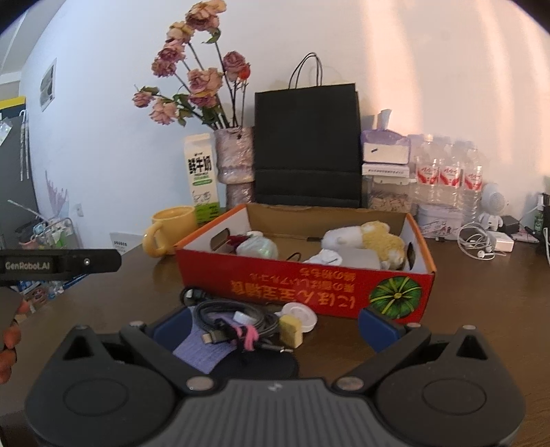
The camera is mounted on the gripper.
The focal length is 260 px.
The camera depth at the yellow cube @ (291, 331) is 9.7 inches.
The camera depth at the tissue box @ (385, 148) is 18.2 inches.
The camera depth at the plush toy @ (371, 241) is 14.9 inches.
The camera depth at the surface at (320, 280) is 10.9 inches.
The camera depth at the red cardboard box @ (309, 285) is 11.2 inches.
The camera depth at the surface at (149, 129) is 32.9 inches.
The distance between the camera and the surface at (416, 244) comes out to 12.8 inches.
